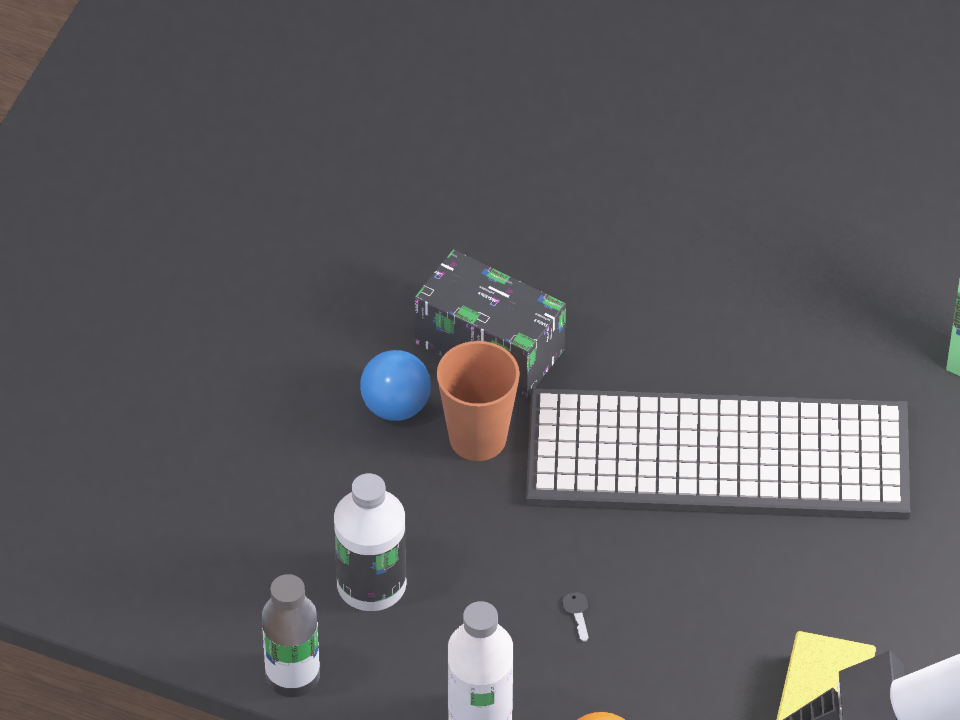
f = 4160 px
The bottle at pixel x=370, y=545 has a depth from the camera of 3.74 metres.
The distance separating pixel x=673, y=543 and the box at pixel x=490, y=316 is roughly 0.28 metres.
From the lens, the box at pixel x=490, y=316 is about 3.94 metres away.
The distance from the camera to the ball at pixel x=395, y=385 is 3.90 metres.
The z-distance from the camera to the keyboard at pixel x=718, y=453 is 3.91 metres.
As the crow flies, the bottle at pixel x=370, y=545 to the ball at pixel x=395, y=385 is 0.22 metres.
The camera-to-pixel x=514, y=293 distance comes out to 3.96 metres.
